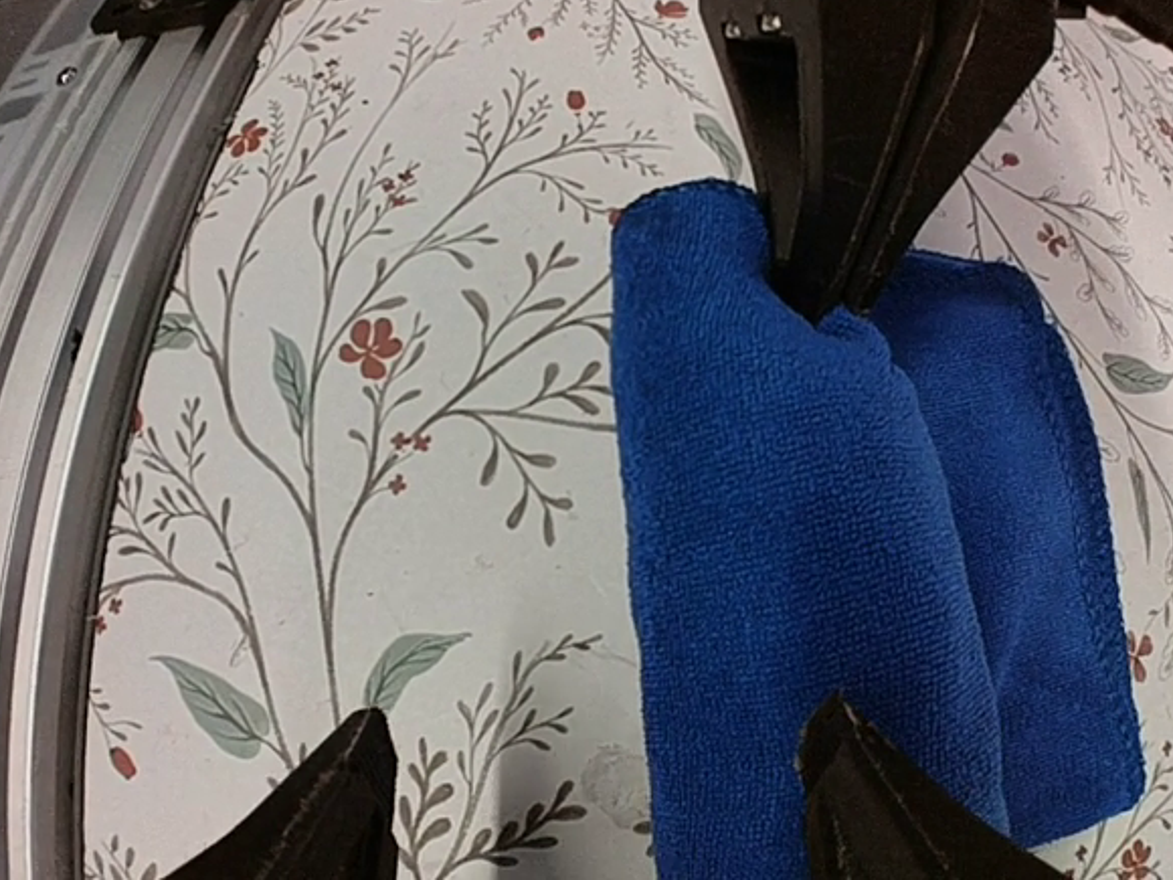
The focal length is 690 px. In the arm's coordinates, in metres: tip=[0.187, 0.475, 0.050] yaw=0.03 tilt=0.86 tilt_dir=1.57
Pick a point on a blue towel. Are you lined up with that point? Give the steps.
Blue towel: at (864, 506)
Going straight down, the gripper lands at: (594, 725)
Error right in the image: about 0.040 m
Error up in the image: about 0.033 m
Image right, in the arm's axes = (cos(yaw), sin(yaw)) = (cos(0.03), sin(0.03)) = (1.000, 0.030)
Image up, in the arm's axes = (-sin(yaw), cos(yaw)) = (-0.030, 1.000)
Move = error right * image right + error up * image up = 0.040 * (1.000, 0.030) + 0.033 * (-0.030, 1.000) = (0.039, 0.034) m
Goal = tip + move = (0.187, 0.475) + (0.039, 0.034) = (0.226, 0.509) m
Distance to move = sqrt(0.039^2 + 0.034^2) = 0.052 m
Lined up (within 0.02 m)? 0.052 >= 0.02, so no
